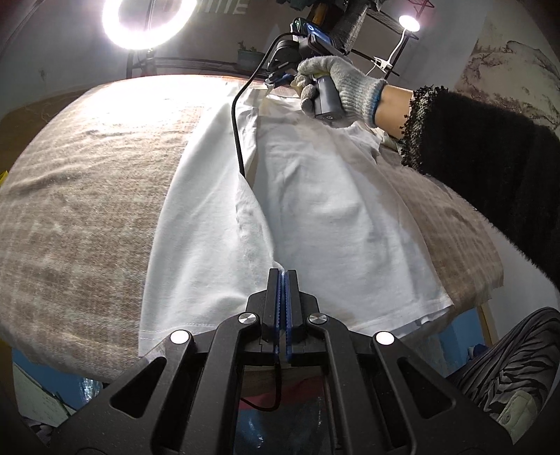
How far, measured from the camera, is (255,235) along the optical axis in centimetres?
15.9

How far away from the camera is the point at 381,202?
9.98 inches

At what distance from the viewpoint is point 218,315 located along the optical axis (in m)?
0.120

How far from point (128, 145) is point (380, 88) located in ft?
1.056

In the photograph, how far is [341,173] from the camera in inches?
10.15

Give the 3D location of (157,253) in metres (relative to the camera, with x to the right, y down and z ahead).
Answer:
(-0.095, 0.025, 0.143)

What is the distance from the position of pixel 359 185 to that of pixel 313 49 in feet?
0.664

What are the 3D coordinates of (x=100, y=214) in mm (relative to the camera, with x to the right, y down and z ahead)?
(-171, -6, 150)

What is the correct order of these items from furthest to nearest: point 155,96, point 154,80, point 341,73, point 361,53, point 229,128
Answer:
1. point 361,53
2. point 154,80
3. point 155,96
4. point 229,128
5. point 341,73

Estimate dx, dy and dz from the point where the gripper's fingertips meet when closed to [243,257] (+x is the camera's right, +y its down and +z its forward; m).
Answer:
(-0.027, -0.008, 0.021)

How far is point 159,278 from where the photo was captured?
0.436 ft

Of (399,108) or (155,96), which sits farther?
(155,96)

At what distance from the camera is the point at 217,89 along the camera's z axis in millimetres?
408

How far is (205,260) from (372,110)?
22.9cm

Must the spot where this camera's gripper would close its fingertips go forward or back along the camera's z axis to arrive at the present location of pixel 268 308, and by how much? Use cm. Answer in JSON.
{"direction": "back", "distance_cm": 4.2}

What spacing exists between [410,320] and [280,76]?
1.284 feet

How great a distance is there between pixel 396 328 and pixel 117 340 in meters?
0.221

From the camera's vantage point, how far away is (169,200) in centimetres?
17.3

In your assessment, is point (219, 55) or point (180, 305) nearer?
point (180, 305)

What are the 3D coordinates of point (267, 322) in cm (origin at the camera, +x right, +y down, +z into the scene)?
(-0.6, 4.1, 7.9)

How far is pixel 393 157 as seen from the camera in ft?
1.442

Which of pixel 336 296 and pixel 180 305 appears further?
pixel 336 296

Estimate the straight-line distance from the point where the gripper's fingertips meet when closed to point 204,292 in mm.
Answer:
53

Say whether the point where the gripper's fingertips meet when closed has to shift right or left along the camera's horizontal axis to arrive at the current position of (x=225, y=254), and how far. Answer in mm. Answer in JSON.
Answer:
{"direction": "left", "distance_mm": 41}

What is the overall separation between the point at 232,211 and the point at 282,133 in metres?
0.155

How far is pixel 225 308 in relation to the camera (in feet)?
0.406

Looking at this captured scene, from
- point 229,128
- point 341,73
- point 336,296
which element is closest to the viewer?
point 336,296
